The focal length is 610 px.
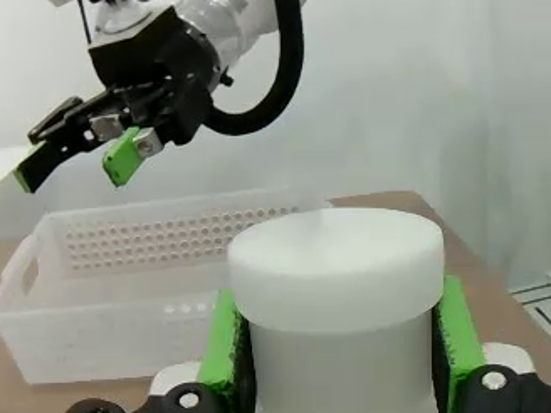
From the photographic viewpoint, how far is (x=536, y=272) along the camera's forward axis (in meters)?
1.489

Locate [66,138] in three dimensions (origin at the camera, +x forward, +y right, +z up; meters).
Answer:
(0.444, -0.160, 0.049)

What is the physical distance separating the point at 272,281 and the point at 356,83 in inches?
48.58

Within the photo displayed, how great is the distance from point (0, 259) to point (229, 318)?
2.090ft

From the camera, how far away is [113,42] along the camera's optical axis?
43.4 centimetres

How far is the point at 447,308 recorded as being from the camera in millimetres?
132

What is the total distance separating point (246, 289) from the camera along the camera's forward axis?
128 millimetres

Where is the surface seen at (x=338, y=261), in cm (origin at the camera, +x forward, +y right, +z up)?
(12.1, 1.2, -1.1)

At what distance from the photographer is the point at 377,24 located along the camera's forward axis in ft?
4.152

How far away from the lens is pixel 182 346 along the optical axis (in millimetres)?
455

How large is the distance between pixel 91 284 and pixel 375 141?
2.890ft

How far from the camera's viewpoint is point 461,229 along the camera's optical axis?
1.439 metres

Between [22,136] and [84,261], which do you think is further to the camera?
[22,136]

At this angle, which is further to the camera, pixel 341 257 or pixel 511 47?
pixel 511 47

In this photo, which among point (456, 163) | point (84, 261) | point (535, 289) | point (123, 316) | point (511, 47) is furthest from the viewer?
point (456, 163)

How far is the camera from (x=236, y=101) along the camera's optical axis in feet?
4.320

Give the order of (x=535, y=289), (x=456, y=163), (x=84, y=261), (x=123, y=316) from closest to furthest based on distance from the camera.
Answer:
(x=123, y=316)
(x=84, y=261)
(x=535, y=289)
(x=456, y=163)

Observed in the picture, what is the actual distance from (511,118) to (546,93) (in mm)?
108

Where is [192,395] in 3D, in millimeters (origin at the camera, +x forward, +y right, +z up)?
(115, -16, -37)

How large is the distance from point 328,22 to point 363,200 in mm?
637

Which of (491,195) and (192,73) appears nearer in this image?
(192,73)

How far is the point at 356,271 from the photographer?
117 mm

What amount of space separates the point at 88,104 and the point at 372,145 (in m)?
0.987
